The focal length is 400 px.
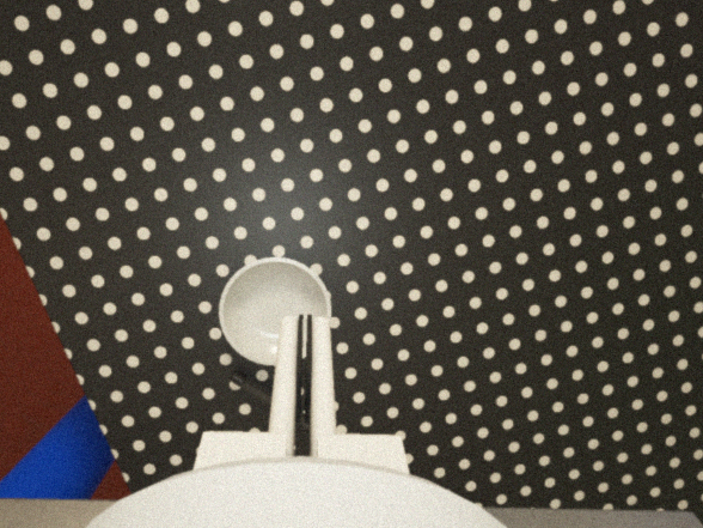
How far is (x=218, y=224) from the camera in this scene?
0.295 meters

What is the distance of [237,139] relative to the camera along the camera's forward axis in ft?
0.940

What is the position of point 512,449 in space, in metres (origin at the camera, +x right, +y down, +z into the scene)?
(0.137, 0.161, 0.372)

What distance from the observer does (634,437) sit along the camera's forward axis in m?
0.389

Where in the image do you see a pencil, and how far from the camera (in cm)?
[257, 390], 31.3 cm

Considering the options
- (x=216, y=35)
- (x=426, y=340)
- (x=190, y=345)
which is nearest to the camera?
(x=216, y=35)

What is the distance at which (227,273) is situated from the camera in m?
0.303

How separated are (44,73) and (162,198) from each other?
11.4 centimetres

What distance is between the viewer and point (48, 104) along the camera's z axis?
26.0 centimetres

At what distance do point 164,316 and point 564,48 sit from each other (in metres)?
0.365

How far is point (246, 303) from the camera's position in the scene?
0.305 meters

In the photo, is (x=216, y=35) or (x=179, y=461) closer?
(x=216, y=35)

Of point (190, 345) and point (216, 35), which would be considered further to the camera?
point (190, 345)

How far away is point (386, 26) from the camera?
0.291 m

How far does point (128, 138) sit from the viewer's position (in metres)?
0.273

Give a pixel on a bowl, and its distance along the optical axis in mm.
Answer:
[268,303], 308 mm

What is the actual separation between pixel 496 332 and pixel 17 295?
132.6cm

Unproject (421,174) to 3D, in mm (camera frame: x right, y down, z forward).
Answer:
(52, -69, 314)

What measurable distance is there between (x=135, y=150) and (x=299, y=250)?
14.1 cm
